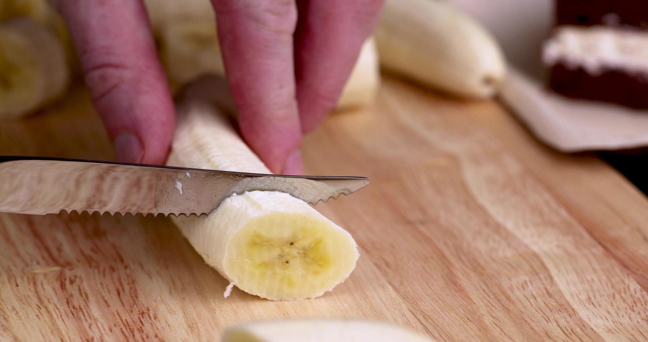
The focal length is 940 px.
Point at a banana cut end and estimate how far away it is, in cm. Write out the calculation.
Location: (288, 252)
Edges: (228, 243), (355, 263)
Size in pixels = sqrt((355 - 228)^2 + (263 - 243)^2) = 129 px
Actual size ≈ 3.4 cm
Distance from the camera = focal length * actual size / size in pixels = 940 * 3.4 / 129 = 24.8 cm
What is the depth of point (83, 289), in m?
0.26
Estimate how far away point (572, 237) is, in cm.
29.8
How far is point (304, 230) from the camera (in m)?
0.25
